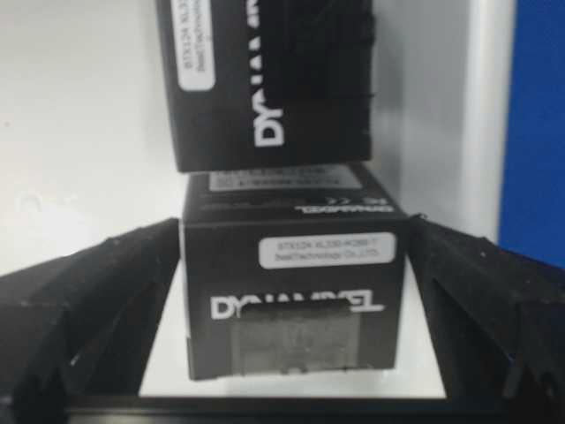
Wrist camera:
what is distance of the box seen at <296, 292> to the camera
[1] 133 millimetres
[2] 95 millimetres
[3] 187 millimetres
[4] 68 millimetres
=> 1
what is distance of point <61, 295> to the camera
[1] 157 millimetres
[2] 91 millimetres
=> 2
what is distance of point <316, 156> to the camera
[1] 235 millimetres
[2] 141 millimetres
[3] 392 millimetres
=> 2
